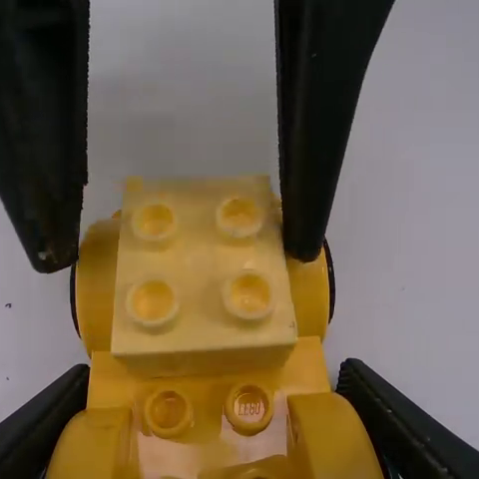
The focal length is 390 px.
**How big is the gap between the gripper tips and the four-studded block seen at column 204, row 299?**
About 3 cm.

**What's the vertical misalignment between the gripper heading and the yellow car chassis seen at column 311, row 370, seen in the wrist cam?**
1 cm up.

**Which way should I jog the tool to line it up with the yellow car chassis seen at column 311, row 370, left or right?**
Right.

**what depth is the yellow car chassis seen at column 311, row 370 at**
About 8 cm.

